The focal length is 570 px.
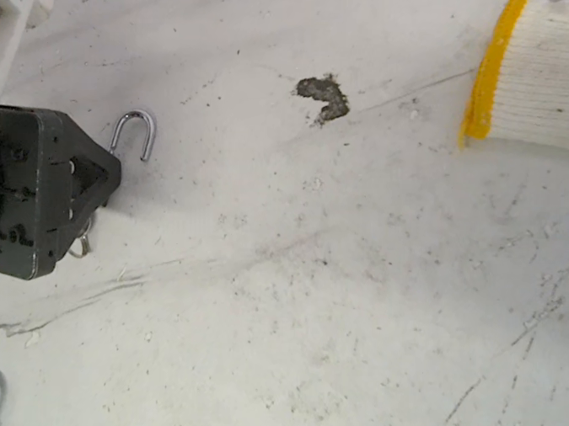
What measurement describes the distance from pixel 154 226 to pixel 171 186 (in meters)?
0.023

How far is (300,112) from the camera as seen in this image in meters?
0.298

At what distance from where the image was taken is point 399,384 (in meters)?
0.251

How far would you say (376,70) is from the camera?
29.2cm

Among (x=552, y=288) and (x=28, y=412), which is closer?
(x=552, y=288)

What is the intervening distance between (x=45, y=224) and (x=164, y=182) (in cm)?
9.4

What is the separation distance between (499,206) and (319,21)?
127 millimetres

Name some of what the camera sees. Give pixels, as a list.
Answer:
- small metal ring (82, 242)

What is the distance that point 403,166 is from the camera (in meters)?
0.275

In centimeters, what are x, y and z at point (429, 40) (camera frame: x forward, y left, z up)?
(28.8, -6.7, 8.0)

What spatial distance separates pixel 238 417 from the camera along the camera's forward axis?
265mm

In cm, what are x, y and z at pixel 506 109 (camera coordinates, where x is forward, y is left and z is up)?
(26.1, -9.0, 4.2)

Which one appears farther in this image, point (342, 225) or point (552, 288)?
point (342, 225)

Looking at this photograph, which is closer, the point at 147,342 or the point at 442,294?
the point at 442,294

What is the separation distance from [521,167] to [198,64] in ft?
0.574

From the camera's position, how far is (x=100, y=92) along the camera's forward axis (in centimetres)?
34.6

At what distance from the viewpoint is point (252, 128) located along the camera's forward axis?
0.998ft

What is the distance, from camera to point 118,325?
11.64 inches
